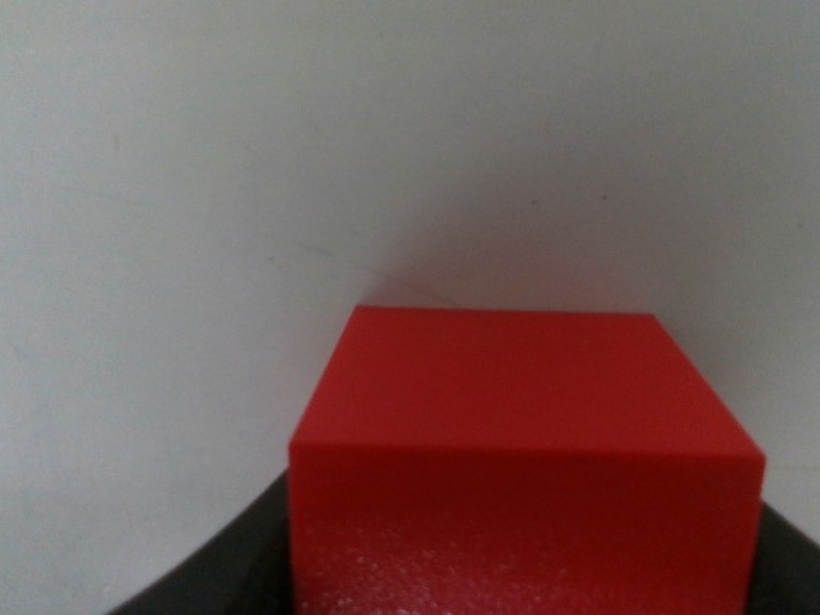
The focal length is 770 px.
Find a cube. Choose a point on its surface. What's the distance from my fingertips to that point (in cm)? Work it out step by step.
Where the fingertips would meet: pixel (495, 519), depth ≈ 11.9 cm
Cube: pixel (525, 460), depth ≈ 8.0 cm
Forward = object depth − fingertip depth = 8.0 − 11.9 = -3.9 cm
Right of the fingertips ≈ 0.1 cm
Down from the fingertips ≈ -1.7 cm
Total distance = √(forward² + right² + down²) = √((-3.9)² + 0.1² + (-1.7)²) = 4.3 cm
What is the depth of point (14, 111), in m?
0.12
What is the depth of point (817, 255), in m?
0.12
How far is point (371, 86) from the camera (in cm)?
11.4
